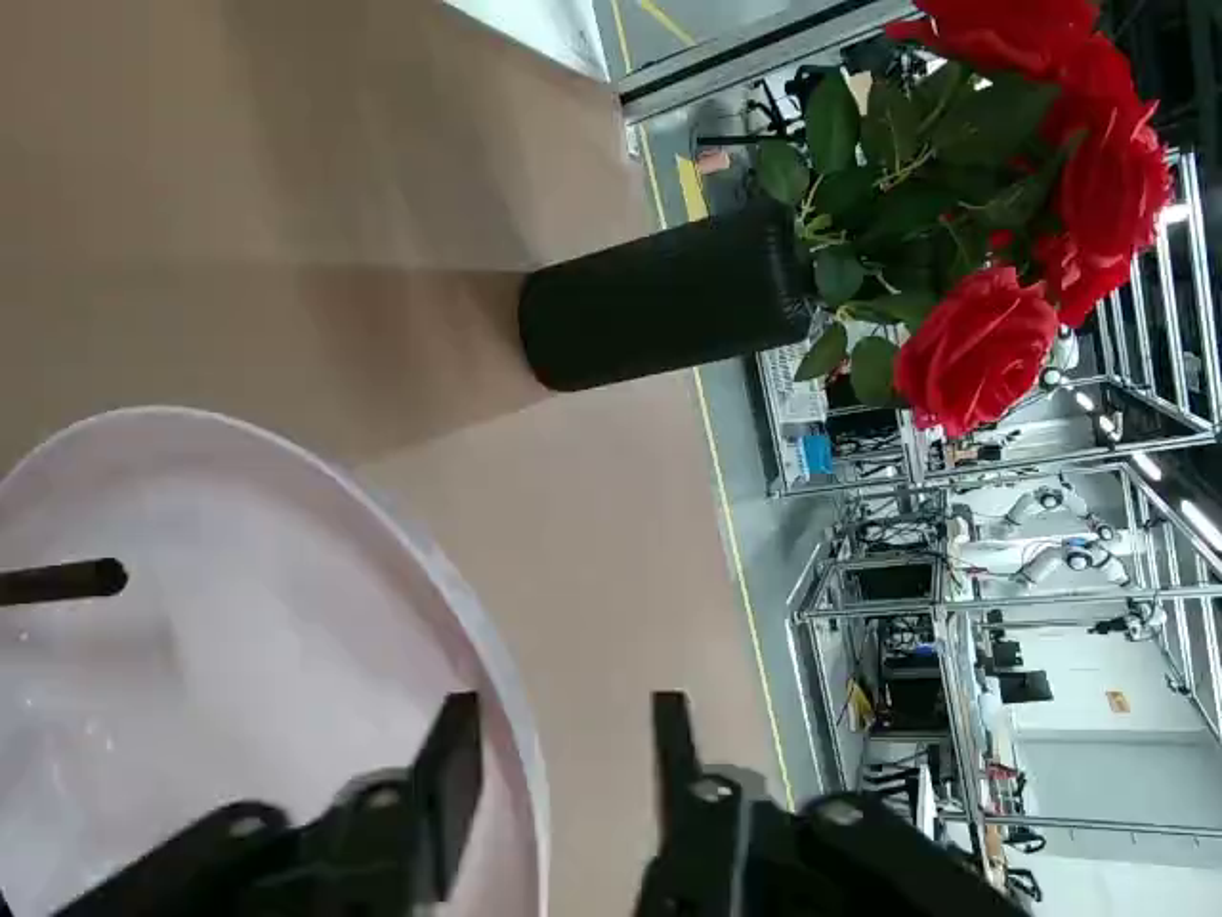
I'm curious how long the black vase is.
0.201 m
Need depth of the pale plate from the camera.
0.190 m
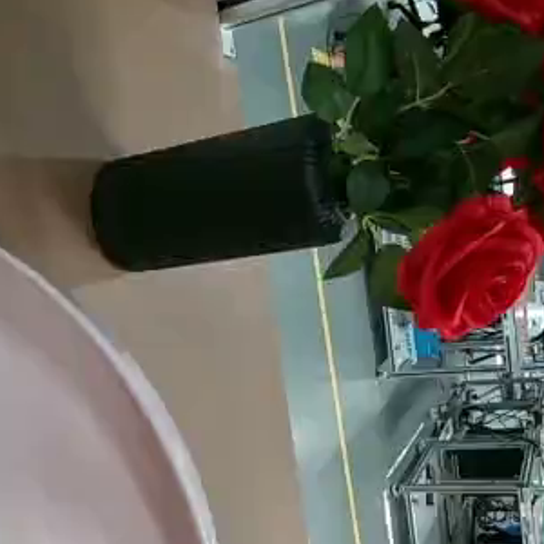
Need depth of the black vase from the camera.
0.498 m
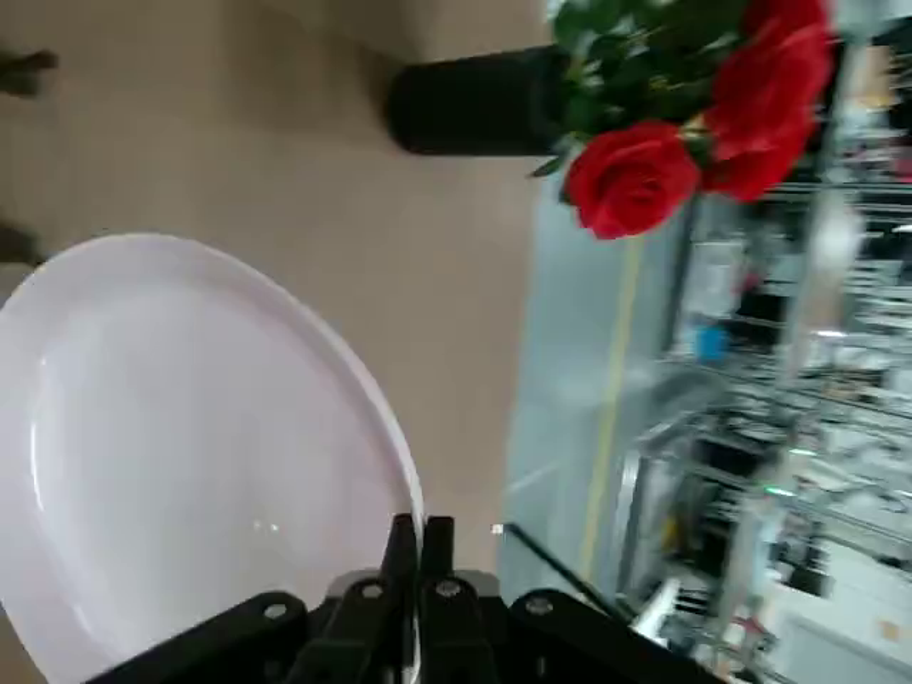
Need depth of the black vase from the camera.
0.501 m
